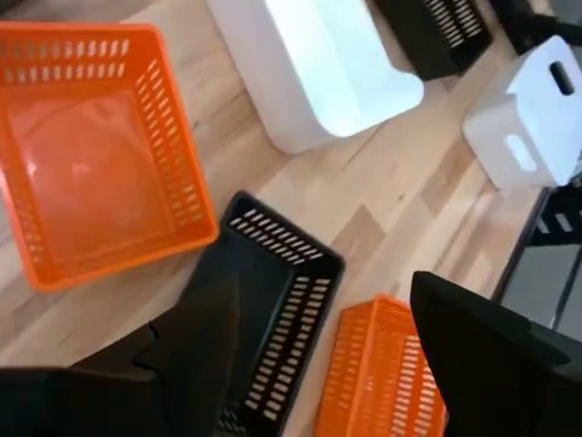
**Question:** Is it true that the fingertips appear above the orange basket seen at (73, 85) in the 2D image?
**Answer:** No.

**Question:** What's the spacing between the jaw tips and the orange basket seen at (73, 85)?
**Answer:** roughly 270 mm

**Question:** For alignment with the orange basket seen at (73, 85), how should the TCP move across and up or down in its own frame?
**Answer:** It's 169 mm left and 52 mm up in the gripper's frame.

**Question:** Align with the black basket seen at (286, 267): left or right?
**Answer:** Confirmed: left.

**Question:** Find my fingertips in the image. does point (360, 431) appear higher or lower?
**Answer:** In the image, point (360, 431) appears lower than the fingertips.

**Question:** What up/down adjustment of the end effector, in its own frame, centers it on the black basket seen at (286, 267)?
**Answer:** The TCP, moving up or down in the tool frame to center on the black basket seen at (286, 267), needs to go 108 mm down.

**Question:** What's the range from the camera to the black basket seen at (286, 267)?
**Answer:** It's 363 mm away.

